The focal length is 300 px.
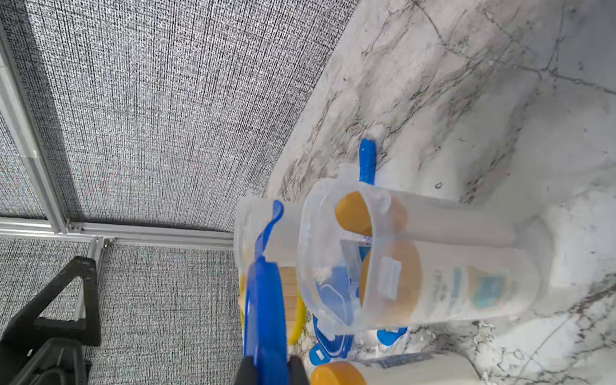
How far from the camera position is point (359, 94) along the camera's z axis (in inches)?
16.50

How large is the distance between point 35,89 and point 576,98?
659 millimetres

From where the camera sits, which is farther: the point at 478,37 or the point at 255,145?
the point at 255,145

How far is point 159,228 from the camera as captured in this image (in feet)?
2.713

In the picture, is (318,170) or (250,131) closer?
(318,170)

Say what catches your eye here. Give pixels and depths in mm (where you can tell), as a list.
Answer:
- round blue four-tab plastic lid [262, 308]: 90 mm
- open clear plastic jar [432, 267]

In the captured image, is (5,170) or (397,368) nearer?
(397,368)

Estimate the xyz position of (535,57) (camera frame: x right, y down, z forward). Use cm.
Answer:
(15.5, -8.6, 23.3)

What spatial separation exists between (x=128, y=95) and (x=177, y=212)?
0.371 metres

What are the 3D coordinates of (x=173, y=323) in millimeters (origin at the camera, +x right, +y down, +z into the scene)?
(-367, 332, 754)

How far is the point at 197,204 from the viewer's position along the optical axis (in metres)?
0.771

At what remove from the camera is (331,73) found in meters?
0.489

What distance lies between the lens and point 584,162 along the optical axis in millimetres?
200

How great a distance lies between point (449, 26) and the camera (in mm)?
304

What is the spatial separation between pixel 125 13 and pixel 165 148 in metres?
0.256

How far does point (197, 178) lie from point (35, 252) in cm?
47.2

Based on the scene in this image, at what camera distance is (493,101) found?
0.255m

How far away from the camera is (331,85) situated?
490 mm
